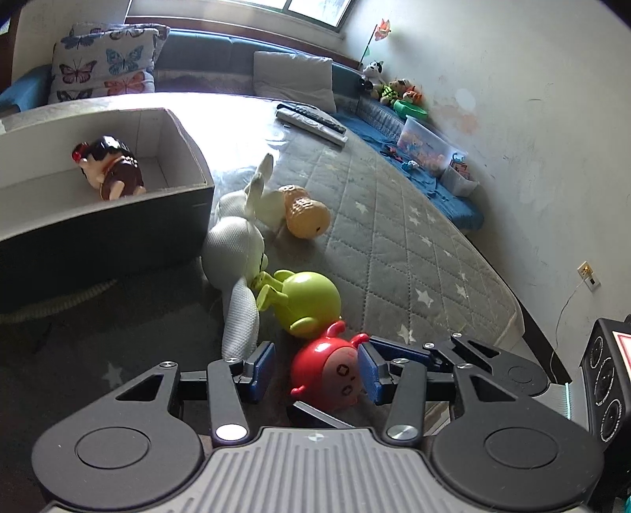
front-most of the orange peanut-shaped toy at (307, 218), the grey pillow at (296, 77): The orange peanut-shaped toy.
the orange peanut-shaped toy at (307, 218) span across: 4 centimetres.
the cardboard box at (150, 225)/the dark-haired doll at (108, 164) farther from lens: The dark-haired doll.
